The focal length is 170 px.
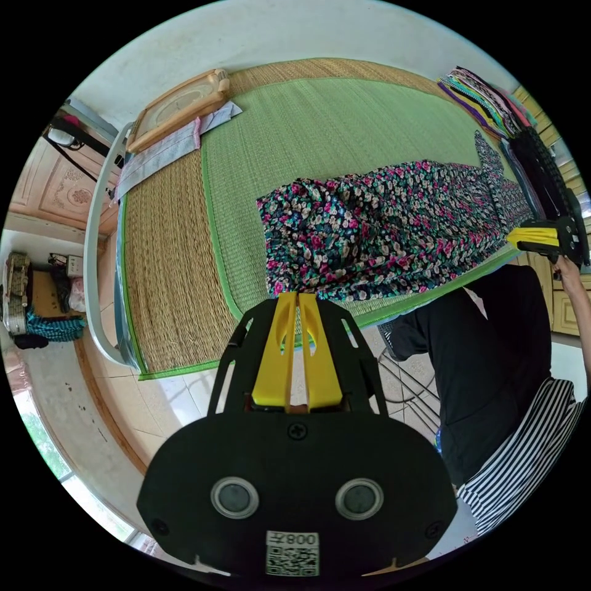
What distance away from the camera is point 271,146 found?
0.295 metres

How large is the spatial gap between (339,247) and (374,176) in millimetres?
171

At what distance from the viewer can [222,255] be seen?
30.0cm

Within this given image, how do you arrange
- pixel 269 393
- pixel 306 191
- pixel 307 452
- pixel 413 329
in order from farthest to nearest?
pixel 413 329
pixel 306 191
pixel 269 393
pixel 307 452

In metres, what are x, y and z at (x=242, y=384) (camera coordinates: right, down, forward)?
(-0.023, 0.034, 0.066)

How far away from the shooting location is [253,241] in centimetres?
29.8

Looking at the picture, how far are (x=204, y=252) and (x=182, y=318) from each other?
0.139m

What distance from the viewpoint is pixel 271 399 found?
62 mm

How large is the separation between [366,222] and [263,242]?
18.8cm

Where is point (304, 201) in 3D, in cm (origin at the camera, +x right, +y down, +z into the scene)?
(1.0, -16.8, 26.3)

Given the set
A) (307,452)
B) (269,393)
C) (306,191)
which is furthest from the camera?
(306,191)

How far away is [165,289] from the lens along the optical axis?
30.9 centimetres

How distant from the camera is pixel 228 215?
0.985ft

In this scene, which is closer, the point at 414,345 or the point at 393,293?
the point at 393,293

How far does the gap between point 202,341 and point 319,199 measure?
33.4 cm

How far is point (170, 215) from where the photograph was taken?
310 millimetres

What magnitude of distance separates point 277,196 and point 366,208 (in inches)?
6.21

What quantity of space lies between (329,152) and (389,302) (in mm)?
334

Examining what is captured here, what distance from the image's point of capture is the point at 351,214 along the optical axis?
10.01 inches

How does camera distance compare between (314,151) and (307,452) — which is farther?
(314,151)

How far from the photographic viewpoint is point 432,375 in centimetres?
92.7

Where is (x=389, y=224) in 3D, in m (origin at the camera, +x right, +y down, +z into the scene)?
(0.166, -0.142, 0.275)
